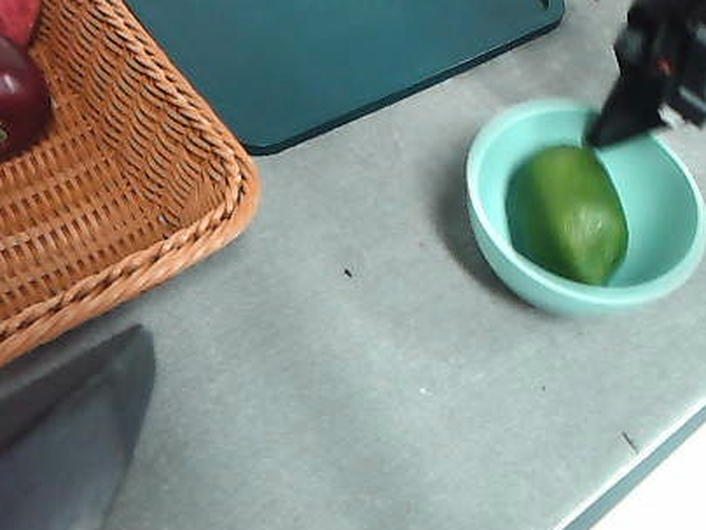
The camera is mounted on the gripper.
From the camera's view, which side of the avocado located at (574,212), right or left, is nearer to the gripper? Left.
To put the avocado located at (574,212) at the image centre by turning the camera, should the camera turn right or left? Right.
